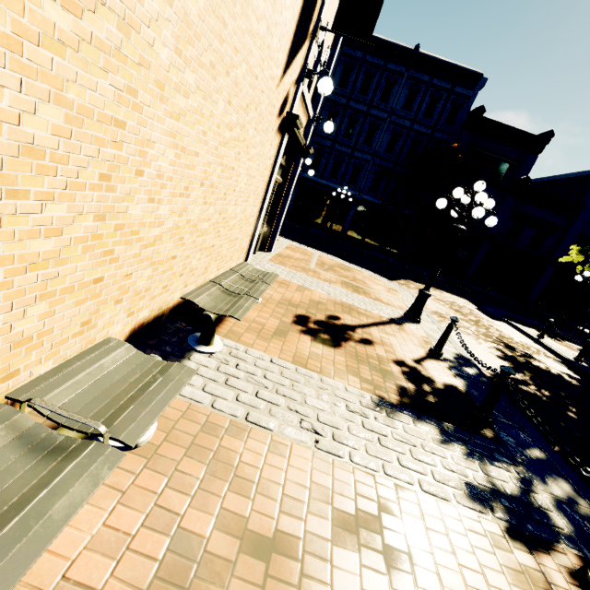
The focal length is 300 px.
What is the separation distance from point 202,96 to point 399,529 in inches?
160

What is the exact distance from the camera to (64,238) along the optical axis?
1894 millimetres

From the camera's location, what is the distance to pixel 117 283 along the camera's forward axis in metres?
2.59

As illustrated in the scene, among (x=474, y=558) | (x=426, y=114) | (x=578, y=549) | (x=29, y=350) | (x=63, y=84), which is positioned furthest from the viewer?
(x=426, y=114)

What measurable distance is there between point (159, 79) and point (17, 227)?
4.80 feet

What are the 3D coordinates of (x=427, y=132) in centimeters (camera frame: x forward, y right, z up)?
(2170, 973, 1197)

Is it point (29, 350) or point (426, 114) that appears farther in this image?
point (426, 114)

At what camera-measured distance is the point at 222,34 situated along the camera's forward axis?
2750mm

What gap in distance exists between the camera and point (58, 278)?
196cm

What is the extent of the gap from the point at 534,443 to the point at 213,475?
14.5ft

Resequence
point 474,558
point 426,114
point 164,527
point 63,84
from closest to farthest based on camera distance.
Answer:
1. point 63,84
2. point 164,527
3. point 474,558
4. point 426,114

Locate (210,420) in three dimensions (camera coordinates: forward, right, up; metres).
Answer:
(2.60, -0.74, -1.11)

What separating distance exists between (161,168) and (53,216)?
109 cm

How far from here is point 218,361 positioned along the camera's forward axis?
3.38m

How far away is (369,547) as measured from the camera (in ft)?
6.77

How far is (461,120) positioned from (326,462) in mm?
26219

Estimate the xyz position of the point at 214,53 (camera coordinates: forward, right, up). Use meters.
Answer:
(2.74, -0.75, 2.24)

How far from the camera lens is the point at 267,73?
13.5 ft

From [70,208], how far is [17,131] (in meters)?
0.51

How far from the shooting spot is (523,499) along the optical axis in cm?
299

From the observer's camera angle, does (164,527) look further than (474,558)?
No

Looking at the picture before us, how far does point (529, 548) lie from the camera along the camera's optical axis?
2.51 meters

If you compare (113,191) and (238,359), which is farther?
(238,359)
